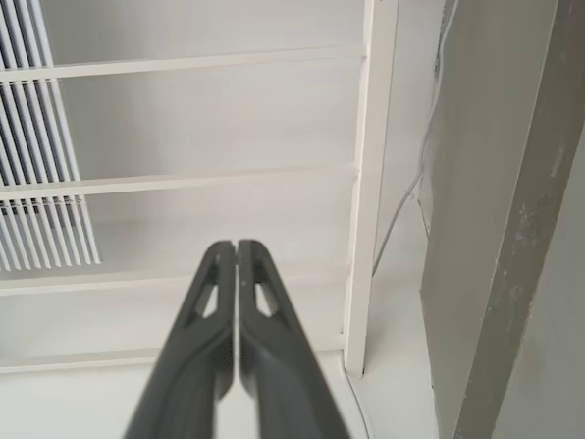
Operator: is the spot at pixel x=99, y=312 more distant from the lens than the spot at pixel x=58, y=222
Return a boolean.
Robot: true
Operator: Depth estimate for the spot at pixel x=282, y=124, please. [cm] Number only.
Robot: 102.6
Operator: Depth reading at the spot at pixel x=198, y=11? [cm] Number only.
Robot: 89.4
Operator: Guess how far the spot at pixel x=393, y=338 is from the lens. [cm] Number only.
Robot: 107.3
